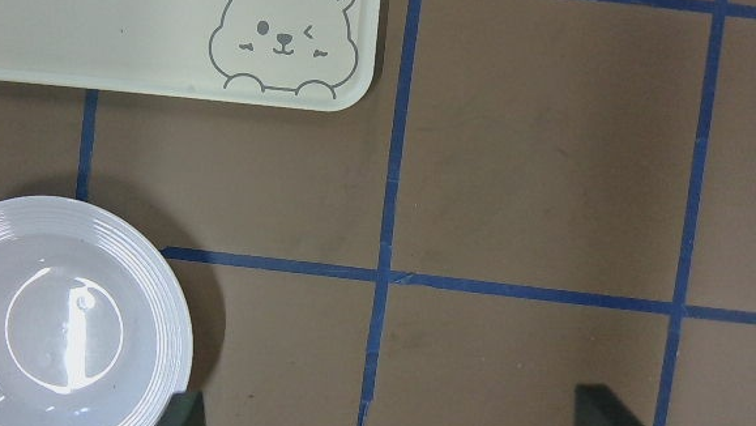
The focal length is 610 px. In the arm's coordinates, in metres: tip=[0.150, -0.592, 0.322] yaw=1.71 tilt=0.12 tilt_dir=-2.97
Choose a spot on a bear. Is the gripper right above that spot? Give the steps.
Bear: pixel (281, 38)
Spot straight below the gripper: (359, 258)
Error right in the image ≈ -0.057 m
Error up in the image ≈ 0.175 m
Image right, in the arm's axes = (cos(yaw), sin(yaw)) = (cos(1.71), sin(1.71)) = (-0.139, 0.990)
Image up, in the arm's axes = (-sin(yaw), cos(yaw)) = (-0.990, -0.139)
Move = error right · image right + error up · image up = -0.057 · (-0.139, 0.990) + 0.175 · (-0.990, -0.139) = (-0.165, -0.081) m
Goal = tip + move = (0.150, -0.592) + (-0.165, -0.081) = (-0.015, -0.673) m
Distance to move = √((-0.165)² + (-0.081)²) = 0.184 m
Lined up (within 0.02 m)? 0.184 ≥ 0.02, so no
